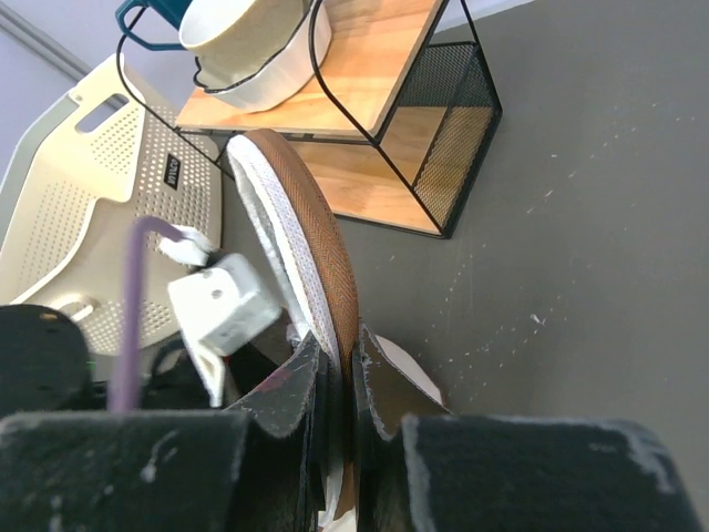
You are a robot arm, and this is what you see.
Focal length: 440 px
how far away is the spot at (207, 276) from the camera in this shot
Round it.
Its depth is about 23 cm.
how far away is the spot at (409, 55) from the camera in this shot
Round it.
Its depth is about 33 cm.
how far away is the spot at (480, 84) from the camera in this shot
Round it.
Its depth is about 44 cm.
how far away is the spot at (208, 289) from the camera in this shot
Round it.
Its depth is about 22 cm.
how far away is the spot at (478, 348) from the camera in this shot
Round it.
Its depth is about 38 cm.
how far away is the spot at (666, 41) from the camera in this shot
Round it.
Its depth is about 41 cm.
